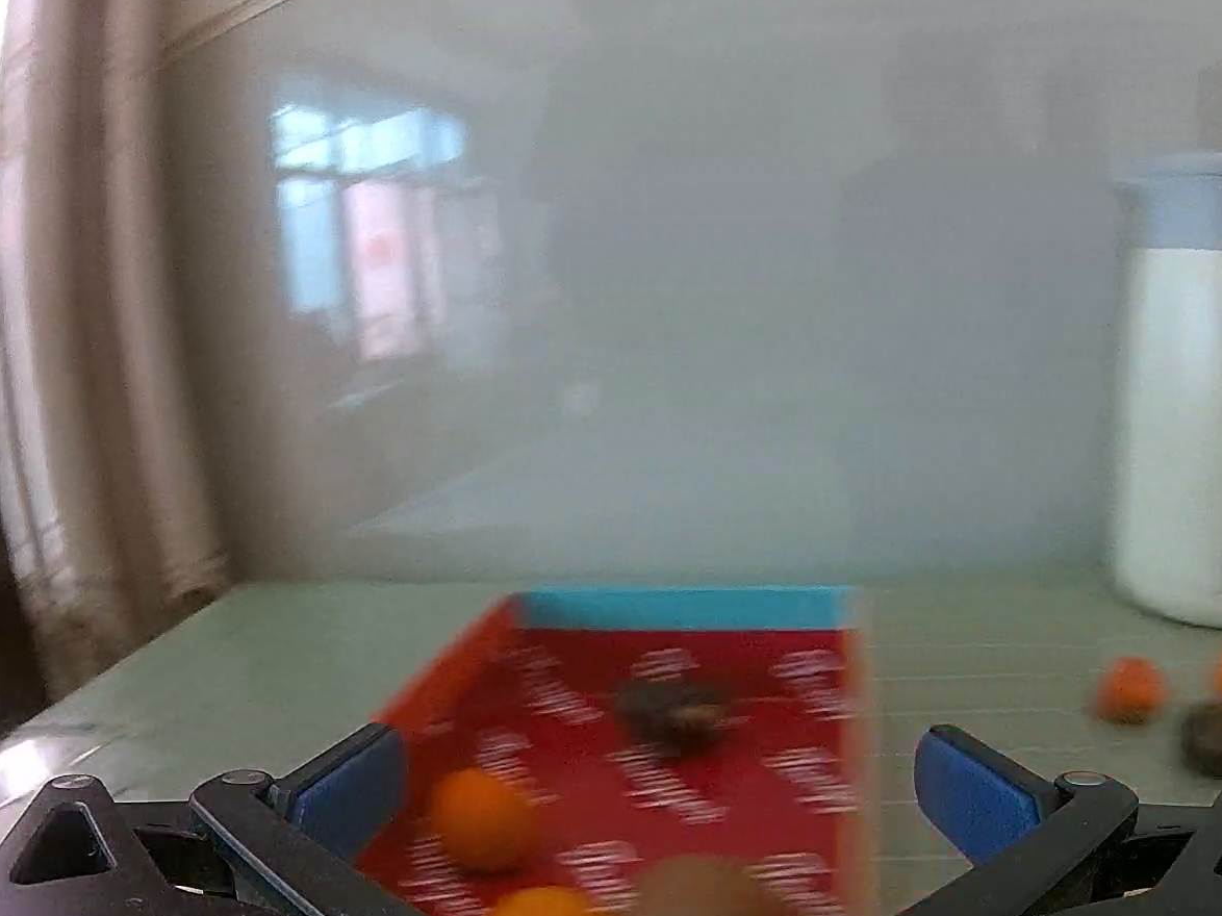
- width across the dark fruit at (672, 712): 3.4 cm
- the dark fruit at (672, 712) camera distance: 31.2 cm
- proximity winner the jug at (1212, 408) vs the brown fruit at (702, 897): the brown fruit
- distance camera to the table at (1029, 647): 38.1 cm
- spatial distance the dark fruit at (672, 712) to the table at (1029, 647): 20.5 cm
